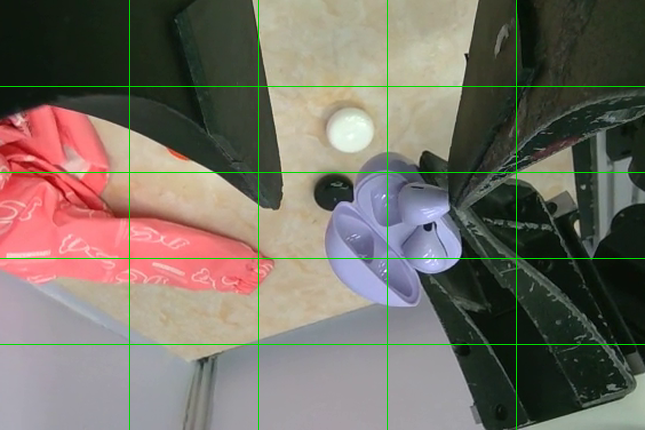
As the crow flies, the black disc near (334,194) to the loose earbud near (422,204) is 0.379 metres.
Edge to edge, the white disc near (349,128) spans 0.050 metres.
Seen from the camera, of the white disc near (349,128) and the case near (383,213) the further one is the white disc.
